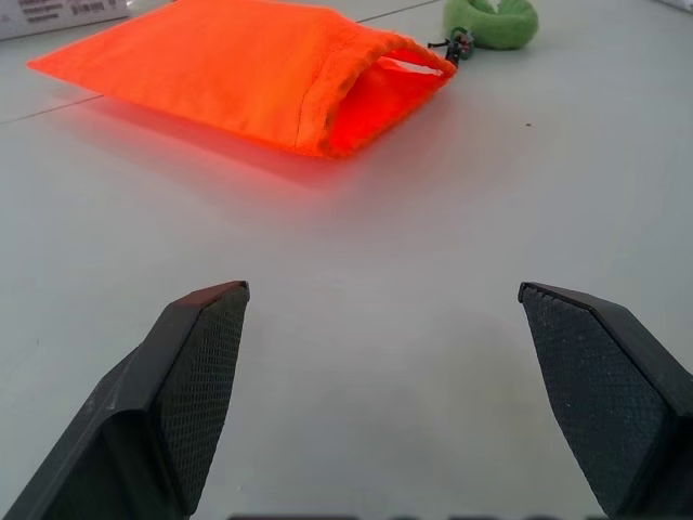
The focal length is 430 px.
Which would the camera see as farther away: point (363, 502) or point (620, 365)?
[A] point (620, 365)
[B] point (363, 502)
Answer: B
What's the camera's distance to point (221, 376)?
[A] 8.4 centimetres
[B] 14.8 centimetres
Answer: A
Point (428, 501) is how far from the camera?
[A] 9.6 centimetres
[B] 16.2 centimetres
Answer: A
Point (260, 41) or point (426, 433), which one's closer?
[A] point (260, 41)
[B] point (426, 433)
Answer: B
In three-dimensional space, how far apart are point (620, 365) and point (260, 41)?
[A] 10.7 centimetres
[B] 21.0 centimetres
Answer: B
